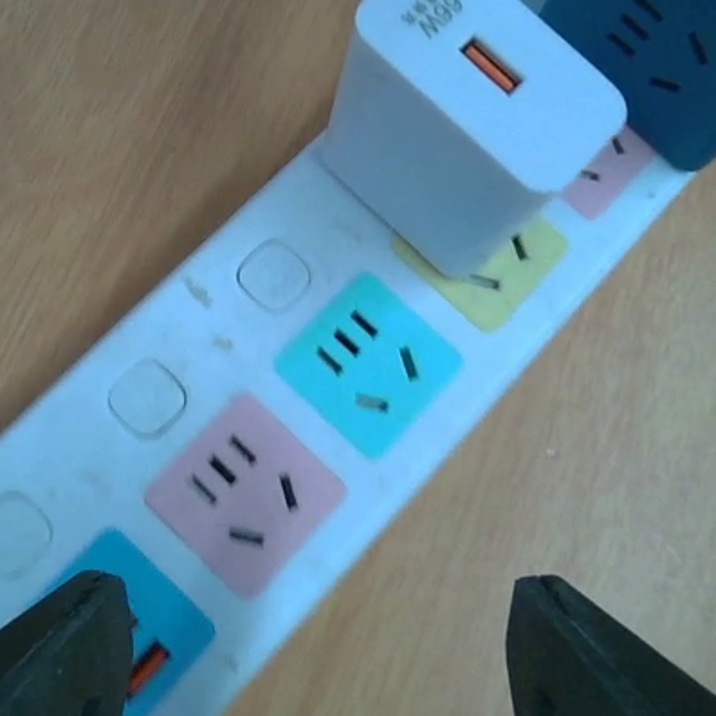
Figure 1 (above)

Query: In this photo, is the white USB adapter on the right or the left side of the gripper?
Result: right
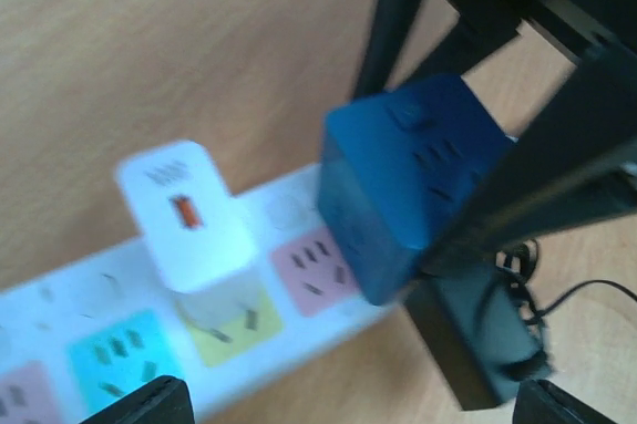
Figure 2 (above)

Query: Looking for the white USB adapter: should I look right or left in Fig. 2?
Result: left
